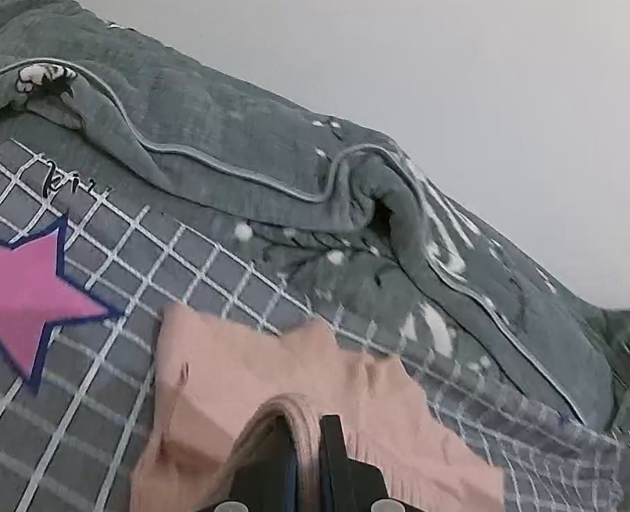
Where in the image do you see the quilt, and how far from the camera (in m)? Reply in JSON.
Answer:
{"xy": [207, 128], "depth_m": 0.480}

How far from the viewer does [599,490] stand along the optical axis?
533mm

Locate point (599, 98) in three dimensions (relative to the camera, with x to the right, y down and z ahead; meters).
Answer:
(0.620, -0.373, 0.745)

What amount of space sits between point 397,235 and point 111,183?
0.342 m

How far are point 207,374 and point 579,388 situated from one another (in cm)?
60.5

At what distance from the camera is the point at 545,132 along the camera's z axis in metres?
0.792

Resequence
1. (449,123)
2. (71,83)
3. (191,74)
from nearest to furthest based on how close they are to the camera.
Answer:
(71,83) → (191,74) → (449,123)

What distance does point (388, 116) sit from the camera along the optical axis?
817 mm

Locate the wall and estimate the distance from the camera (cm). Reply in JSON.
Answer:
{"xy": [450, 10], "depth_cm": 72.0}

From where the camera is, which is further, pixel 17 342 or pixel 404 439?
pixel 404 439

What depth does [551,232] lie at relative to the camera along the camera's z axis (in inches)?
34.22

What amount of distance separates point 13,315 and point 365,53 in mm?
746

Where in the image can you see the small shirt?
(311, 393)

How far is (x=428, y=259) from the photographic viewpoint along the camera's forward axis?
55.0cm

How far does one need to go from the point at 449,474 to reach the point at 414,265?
0.261m

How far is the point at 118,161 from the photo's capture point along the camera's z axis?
42.3cm

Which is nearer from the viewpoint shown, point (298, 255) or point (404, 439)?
point (404, 439)

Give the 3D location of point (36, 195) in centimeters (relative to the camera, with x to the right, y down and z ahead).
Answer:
(-26.2, -6.7, 34.3)

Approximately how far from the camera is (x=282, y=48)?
780mm

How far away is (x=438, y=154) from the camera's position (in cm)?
83.6
